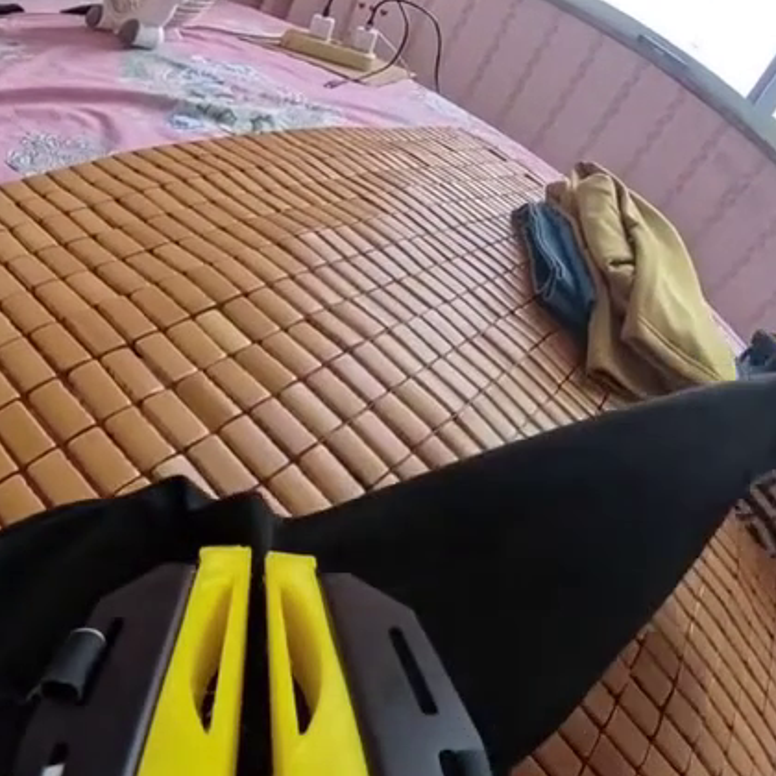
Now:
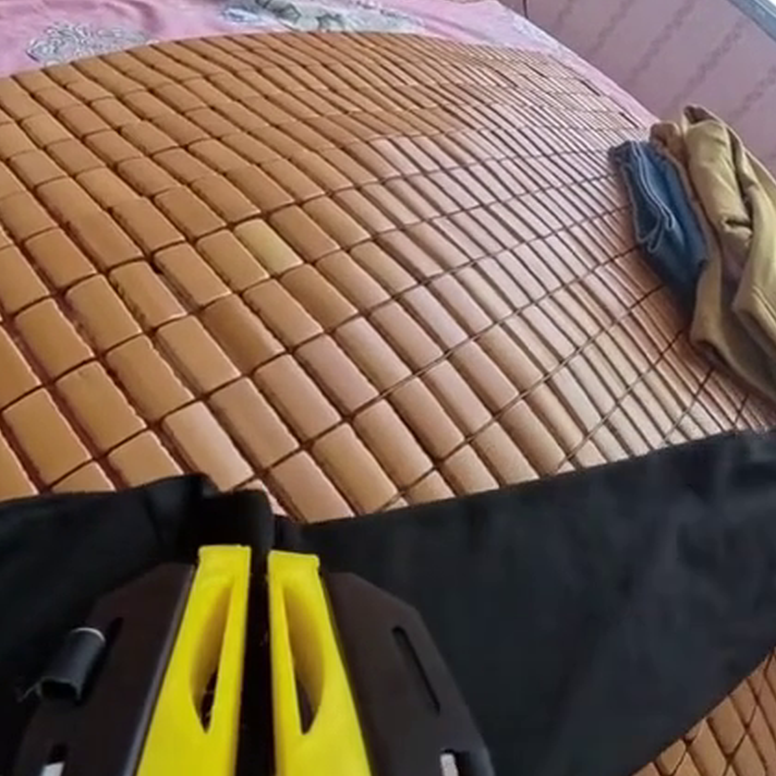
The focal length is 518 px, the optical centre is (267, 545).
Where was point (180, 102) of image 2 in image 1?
[142, 210]
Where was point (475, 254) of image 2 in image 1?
[390, 322]
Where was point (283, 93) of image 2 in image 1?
[225, 196]
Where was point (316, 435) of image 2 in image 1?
[271, 474]
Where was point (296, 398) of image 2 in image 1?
[253, 447]
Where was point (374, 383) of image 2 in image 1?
[313, 432]
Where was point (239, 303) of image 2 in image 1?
[204, 378]
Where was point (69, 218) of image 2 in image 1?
[64, 315]
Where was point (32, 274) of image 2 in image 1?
[40, 360]
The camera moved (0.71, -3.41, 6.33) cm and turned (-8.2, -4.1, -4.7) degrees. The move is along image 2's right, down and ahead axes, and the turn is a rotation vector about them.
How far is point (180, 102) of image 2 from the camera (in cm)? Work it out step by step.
In image 1: (142, 210)
Lens distortion: too large to triangulate
Depth ≈ 30.0 cm
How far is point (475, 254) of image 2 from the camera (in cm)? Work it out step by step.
In image 1: (390, 322)
Lens distortion: too large to triangulate
Depth ≈ 31.3 cm
